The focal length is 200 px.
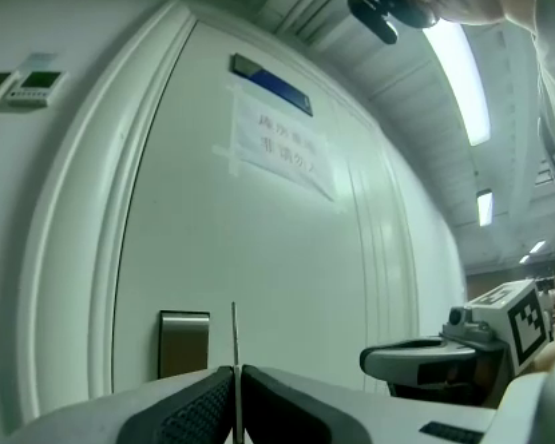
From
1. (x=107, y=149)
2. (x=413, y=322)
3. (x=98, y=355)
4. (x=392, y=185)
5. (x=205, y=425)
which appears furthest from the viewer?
(x=392, y=185)

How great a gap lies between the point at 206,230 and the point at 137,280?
12.7cm

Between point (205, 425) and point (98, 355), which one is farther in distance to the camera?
point (98, 355)

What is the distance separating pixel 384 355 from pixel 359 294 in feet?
1.24

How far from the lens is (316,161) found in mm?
566

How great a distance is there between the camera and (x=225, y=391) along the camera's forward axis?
0.252ft

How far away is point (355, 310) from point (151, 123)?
59.5 cm

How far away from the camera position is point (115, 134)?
0.24m

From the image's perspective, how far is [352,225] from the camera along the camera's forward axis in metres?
0.58

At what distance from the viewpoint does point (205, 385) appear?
0.228ft

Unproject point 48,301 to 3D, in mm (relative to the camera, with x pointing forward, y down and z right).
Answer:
(117, 72, -238)

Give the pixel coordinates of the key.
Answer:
[234, 339]

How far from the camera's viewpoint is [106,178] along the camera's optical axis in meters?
0.21

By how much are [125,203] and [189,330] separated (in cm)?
19.7

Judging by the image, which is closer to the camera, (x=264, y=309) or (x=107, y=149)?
(x=107, y=149)

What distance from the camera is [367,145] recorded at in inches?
35.61

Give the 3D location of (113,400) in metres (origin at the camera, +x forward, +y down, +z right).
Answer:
(0.040, 0.066, -0.060)

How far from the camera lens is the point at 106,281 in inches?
7.08

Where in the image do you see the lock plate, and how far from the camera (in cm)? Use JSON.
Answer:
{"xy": [182, 344], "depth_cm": 20.7}
